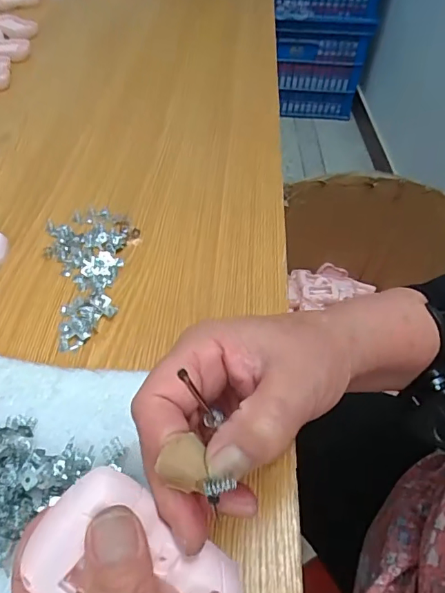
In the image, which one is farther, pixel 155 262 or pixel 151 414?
pixel 155 262

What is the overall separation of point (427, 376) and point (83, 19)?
1.312 metres

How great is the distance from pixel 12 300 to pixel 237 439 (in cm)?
28.0

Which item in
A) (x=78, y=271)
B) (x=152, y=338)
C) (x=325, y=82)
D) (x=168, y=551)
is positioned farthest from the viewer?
(x=325, y=82)

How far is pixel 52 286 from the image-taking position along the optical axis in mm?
399

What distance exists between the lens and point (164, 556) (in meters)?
0.183

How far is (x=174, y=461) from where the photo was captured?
17.9cm

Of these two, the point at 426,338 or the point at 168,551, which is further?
the point at 426,338

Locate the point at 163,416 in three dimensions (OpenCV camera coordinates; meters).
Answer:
(-0.024, 0.049, 0.189)

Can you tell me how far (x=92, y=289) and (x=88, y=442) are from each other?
0.142 metres

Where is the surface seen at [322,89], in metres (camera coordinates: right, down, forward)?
(0.435, -0.904, 2.001)

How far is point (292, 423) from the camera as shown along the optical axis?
0.182 meters

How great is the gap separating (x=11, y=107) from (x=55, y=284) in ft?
1.199

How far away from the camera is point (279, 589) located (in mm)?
260

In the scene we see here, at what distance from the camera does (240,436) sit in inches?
7.07

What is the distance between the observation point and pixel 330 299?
3.763 ft

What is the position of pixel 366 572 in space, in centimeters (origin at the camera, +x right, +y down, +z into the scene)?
(10.5, 20.2, 34.8)

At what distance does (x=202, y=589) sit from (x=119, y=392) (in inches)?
6.21

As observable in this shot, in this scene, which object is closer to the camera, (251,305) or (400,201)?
(251,305)

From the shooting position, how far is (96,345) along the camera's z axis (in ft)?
1.168

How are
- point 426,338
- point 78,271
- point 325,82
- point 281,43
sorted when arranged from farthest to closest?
1. point 325,82
2. point 281,43
3. point 78,271
4. point 426,338

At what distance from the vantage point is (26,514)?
254 millimetres

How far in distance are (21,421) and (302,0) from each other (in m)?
1.791
